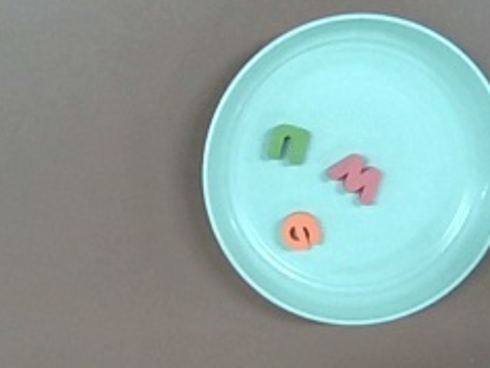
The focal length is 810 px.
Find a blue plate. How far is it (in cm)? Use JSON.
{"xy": [380, 88], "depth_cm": 51.8}
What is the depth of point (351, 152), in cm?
53.0
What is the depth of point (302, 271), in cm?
54.5
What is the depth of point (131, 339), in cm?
56.2
